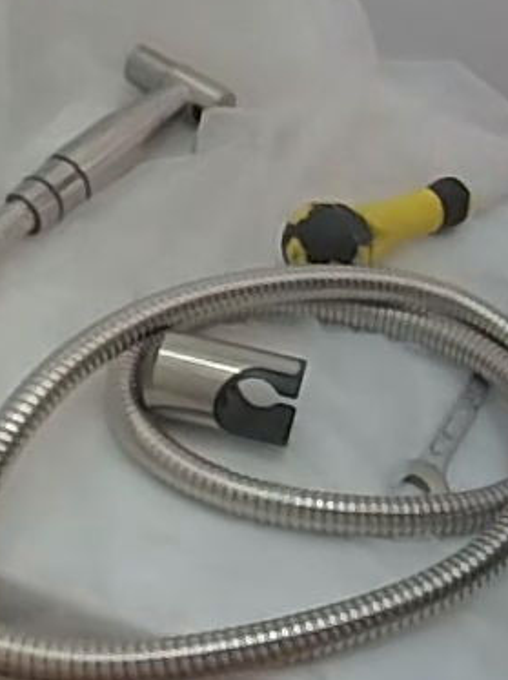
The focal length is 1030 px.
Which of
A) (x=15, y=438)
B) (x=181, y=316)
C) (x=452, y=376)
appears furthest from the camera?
(x=452, y=376)

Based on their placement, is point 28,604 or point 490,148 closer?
point 28,604

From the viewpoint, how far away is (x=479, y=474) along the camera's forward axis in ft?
1.227

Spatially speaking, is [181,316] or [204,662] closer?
[204,662]

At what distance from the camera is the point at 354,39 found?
51.3cm

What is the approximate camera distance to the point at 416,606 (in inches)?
12.12

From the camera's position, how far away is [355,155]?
487 mm

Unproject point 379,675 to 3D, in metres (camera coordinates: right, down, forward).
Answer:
(0.038, 0.101, 0.304)

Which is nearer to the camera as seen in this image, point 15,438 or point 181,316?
point 15,438

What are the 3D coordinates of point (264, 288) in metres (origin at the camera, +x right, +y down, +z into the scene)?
(0.004, -0.019, 0.390)

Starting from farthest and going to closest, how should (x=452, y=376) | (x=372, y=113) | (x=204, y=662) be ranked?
(x=372, y=113) > (x=452, y=376) > (x=204, y=662)

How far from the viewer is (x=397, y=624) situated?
12.06 inches

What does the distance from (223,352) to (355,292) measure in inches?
2.80

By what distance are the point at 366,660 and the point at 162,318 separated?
0.137 meters

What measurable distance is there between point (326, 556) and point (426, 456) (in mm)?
63

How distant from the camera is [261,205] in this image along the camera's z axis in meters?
0.453

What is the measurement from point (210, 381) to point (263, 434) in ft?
0.094

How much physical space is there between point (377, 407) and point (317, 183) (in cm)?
12.5

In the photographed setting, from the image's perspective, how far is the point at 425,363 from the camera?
0.409 meters

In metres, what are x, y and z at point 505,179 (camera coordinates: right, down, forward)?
(0.122, -0.077, 0.500)

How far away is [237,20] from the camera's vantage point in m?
0.497

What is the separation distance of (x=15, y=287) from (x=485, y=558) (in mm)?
207

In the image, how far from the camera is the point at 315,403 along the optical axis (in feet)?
1.256
